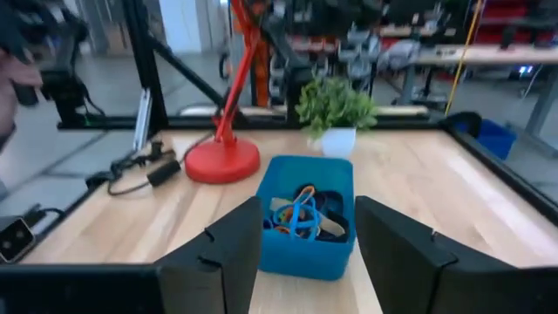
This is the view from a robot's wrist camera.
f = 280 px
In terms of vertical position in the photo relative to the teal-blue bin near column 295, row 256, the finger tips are further up.
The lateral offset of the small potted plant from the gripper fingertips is 93 millimeters to the right.
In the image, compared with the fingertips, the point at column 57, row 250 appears lower.
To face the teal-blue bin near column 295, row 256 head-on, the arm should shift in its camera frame down.
